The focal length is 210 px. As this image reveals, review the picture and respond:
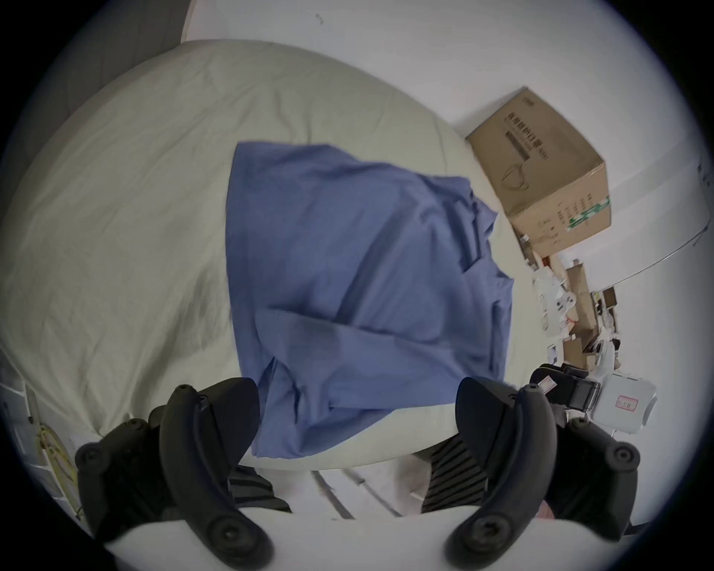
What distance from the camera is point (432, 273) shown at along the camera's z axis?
0.297m

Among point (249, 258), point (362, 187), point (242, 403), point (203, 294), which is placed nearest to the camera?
point (242, 403)

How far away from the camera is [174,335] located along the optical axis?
128 millimetres

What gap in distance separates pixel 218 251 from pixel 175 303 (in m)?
0.062

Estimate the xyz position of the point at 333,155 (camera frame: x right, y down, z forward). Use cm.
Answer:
(-3.5, -19.7, 27.7)

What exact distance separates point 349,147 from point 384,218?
14.7cm

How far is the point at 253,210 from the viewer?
194 millimetres

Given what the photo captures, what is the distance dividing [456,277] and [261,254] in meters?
0.279

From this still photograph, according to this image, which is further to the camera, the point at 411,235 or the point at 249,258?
the point at 411,235

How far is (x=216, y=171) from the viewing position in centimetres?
18.3

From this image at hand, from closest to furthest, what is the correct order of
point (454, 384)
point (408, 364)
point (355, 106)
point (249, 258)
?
point (249, 258) < point (408, 364) < point (454, 384) < point (355, 106)

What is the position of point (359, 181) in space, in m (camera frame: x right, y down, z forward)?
(0.003, -0.153, 0.283)

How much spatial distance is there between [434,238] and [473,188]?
0.389m

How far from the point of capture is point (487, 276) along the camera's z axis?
1.203ft

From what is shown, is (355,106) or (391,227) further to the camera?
(355,106)

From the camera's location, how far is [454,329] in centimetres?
28.6

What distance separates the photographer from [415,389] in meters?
0.224

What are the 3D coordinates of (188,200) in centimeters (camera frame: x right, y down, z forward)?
(-17.4, -8.9, 16.0)

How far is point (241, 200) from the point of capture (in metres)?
0.190

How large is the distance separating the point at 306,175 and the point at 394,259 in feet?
0.515

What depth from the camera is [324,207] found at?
0.783 ft

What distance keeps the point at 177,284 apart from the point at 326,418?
0.181m

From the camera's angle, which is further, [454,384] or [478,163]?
[478,163]
